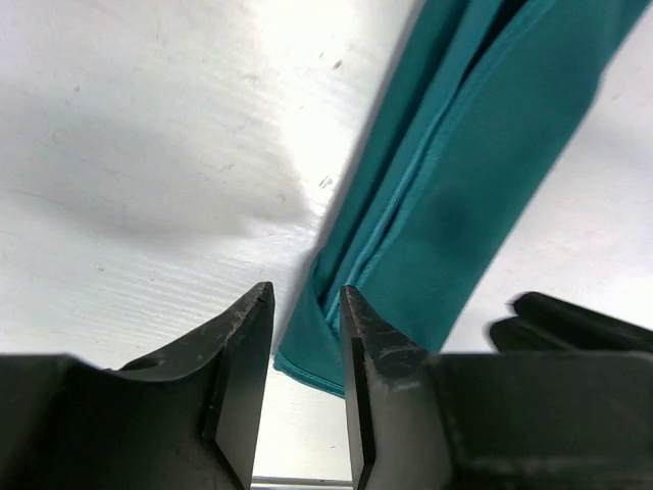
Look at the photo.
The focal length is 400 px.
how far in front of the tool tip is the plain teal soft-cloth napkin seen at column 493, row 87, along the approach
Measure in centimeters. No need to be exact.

Estimated 6 centimeters.

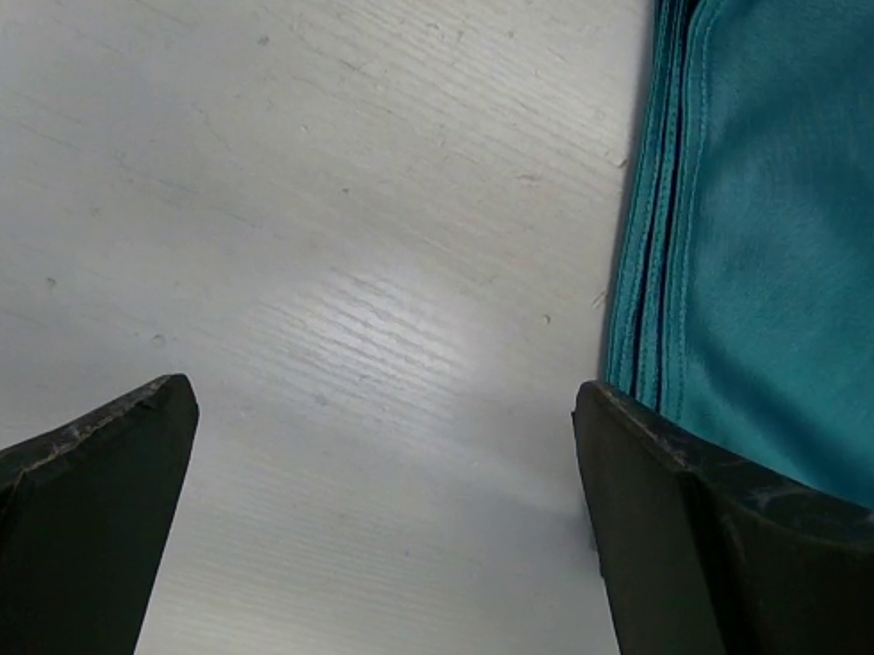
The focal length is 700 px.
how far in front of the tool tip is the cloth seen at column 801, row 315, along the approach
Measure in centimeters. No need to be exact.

Estimated 8 centimeters.

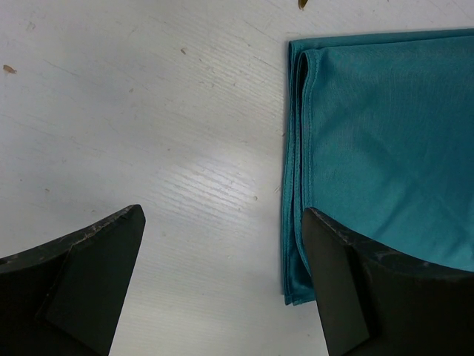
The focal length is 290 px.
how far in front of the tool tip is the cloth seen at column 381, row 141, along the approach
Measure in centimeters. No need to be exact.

Estimated 10 centimeters.

